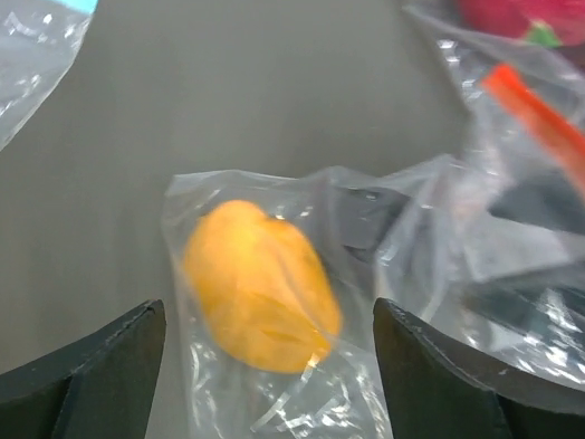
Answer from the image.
Euclidean distance to the label from fingertips: 126 mm
TCP lateral offset to the small orange: 6 mm to the left
TCP to the small orange along tool axis: 41 mm
